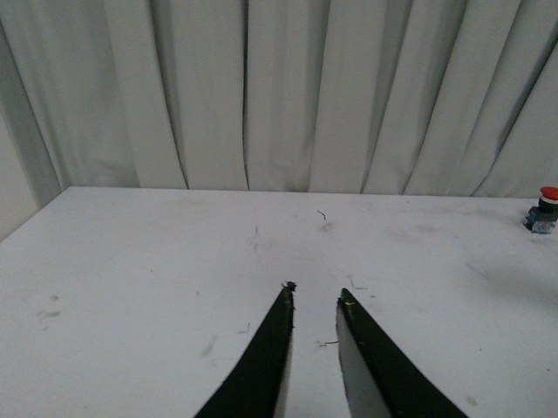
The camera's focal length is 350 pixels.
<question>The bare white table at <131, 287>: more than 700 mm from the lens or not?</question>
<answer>No</answer>
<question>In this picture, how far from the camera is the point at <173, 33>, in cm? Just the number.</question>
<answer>52.3</answer>
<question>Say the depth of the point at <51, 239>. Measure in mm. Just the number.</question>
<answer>550</answer>
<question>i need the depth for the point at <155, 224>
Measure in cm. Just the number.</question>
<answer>59.2</answer>
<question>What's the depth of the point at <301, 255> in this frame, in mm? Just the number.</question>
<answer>531</answer>
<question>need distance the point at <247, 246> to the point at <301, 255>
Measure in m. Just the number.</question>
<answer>0.086</answer>
